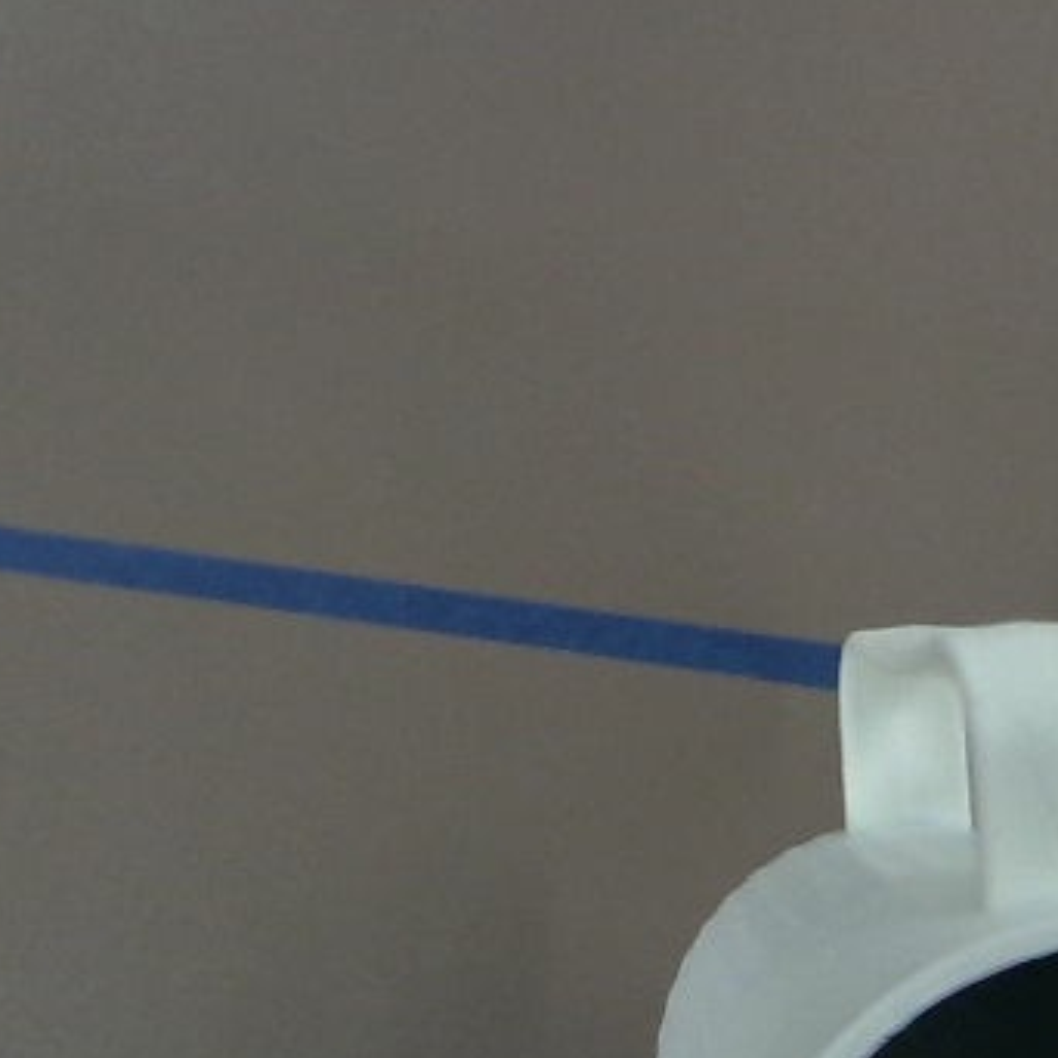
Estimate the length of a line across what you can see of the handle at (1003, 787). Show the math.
True size ≈ 2.9 cm
Opposite edges: (995, 625), (1010, 903)
Apparent size = √((1010 − 995)² + (903 − 625)²) = 278 px
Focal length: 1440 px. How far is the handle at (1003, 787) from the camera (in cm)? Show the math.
Distance from the camera = focal length × true size / apparent size = 1440 × 2.9 / 278 = 15.0 cm
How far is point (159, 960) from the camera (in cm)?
31.2
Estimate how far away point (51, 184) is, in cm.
32.6
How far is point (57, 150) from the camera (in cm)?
32.6
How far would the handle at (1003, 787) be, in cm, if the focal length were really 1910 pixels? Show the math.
Distance from the camera = focal length × true size / apparent size = 1910 × 2.9 / 278 = 19.9 cm
